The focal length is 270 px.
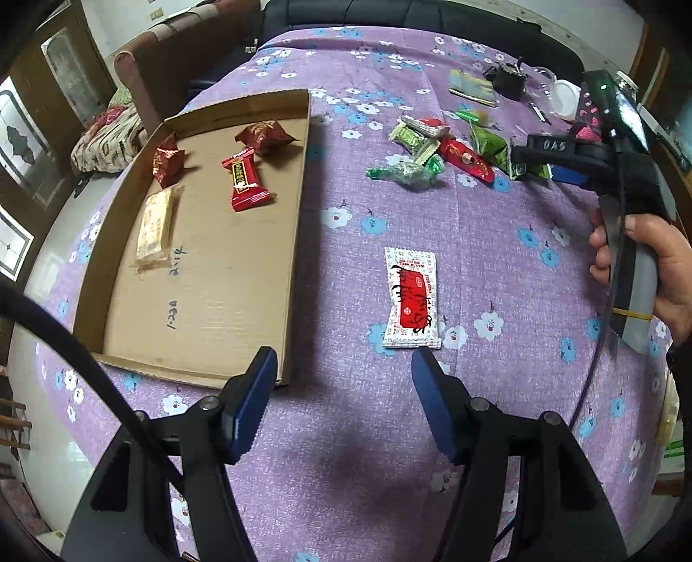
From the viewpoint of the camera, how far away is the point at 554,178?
0.736ft

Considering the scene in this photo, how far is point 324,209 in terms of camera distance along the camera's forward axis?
0.216 meters

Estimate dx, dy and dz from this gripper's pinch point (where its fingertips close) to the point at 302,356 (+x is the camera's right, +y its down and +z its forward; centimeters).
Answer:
(-2.7, 1.2, 3.9)

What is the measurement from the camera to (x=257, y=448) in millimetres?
142

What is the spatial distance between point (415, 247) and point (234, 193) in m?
0.158

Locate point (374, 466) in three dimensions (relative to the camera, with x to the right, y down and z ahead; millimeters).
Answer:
(20, 114, 138)

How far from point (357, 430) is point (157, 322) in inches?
6.81

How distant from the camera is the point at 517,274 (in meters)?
0.189

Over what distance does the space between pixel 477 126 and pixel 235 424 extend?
0.321m

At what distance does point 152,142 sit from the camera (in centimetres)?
23.2

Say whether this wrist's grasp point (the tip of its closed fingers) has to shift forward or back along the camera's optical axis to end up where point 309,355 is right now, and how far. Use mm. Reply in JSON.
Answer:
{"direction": "forward", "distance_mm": 40}

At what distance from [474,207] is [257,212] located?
0.193 meters

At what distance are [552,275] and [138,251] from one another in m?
0.379

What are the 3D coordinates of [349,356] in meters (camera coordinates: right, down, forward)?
(0.004, 0.047, 0.169)

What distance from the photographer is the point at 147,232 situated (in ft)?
0.645

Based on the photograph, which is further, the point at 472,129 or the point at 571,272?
the point at 472,129

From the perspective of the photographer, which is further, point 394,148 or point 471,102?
point 471,102

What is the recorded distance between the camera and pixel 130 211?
8.42 inches

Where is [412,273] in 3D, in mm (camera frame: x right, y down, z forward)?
(48, -8, 181)

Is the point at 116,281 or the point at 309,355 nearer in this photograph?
the point at 309,355

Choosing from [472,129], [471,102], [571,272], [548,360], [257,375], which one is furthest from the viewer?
[471,102]

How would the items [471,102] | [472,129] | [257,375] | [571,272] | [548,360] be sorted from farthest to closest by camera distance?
[471,102] → [472,129] → [571,272] → [548,360] → [257,375]

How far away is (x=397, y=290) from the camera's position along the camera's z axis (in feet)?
0.572

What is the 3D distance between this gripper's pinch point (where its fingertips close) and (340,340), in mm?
43

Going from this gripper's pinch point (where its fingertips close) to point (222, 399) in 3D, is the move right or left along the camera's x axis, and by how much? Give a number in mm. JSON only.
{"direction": "left", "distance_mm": 41}

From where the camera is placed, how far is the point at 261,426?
149 mm

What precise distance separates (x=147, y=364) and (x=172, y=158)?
20.7 cm
